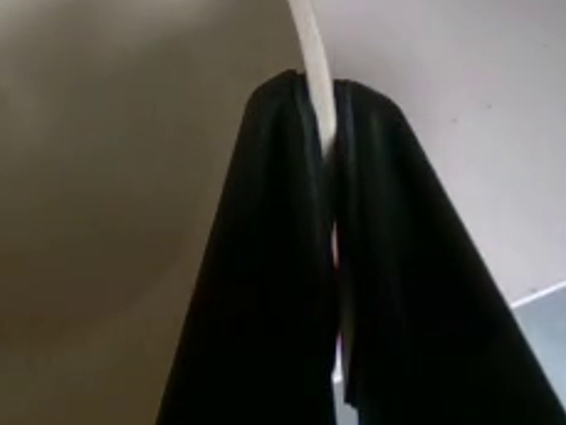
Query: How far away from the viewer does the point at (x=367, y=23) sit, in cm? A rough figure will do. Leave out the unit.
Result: 20
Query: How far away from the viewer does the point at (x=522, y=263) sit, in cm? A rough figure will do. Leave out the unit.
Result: 19
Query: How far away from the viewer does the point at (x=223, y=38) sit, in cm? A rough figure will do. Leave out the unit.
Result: 16
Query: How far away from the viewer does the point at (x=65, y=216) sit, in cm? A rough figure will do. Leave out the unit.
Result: 18
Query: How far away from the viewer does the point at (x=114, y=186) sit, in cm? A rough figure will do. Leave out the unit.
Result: 18
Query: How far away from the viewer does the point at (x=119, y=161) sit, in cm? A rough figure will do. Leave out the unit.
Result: 18
